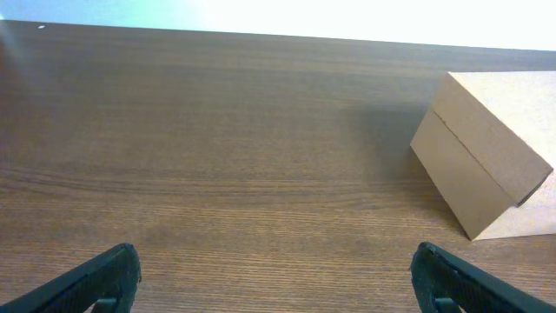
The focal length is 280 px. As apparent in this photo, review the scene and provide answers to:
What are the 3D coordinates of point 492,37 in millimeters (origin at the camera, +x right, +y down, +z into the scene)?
(437, -246, 574)

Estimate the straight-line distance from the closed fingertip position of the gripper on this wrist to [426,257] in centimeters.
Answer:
4.7

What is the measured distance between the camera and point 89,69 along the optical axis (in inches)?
17.43

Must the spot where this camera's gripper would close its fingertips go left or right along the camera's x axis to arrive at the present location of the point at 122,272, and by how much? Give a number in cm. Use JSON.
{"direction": "left", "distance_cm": 4.7}

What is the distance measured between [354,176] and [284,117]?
4.93 inches

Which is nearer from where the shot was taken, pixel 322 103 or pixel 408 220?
pixel 408 220

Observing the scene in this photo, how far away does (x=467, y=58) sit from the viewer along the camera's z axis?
1.784ft

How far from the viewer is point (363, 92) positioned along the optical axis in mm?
435

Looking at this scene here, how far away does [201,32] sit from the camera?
0.56 metres

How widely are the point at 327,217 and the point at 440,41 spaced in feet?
1.70

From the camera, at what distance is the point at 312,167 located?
1.041ft

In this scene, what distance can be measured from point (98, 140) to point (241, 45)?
31.2 cm

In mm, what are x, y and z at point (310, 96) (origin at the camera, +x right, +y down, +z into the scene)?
(46, -89, 417)

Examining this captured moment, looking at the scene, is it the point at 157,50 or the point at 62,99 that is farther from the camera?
the point at 157,50

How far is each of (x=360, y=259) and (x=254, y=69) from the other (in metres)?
0.34

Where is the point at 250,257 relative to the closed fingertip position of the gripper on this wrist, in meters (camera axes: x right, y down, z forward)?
(-0.024, 0.052, 0.144)

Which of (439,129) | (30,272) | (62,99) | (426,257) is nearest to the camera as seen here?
(426,257)

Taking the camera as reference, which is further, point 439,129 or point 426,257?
point 439,129

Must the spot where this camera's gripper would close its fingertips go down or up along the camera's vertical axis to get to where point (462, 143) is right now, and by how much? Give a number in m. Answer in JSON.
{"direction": "up", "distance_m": 0.047}

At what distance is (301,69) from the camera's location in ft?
1.56

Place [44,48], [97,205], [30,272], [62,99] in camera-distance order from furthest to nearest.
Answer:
[44,48] → [62,99] → [97,205] → [30,272]

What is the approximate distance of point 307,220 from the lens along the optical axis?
0.27 metres

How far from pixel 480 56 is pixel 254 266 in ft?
1.98

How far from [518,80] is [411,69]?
0.767 ft

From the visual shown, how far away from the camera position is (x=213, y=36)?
0.55 meters

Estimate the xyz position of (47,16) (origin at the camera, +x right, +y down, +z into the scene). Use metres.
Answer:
(-0.466, -0.281, 0.560)

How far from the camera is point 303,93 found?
42.4cm
